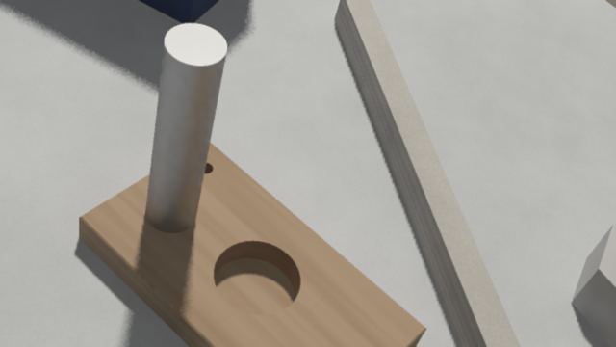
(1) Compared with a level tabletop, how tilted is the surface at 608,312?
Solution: 90 deg
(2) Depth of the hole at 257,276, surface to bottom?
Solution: 1.0 cm
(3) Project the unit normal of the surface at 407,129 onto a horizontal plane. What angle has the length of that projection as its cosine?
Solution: 90 deg
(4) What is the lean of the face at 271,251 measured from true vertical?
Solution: 1 deg
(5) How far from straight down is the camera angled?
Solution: 43 deg
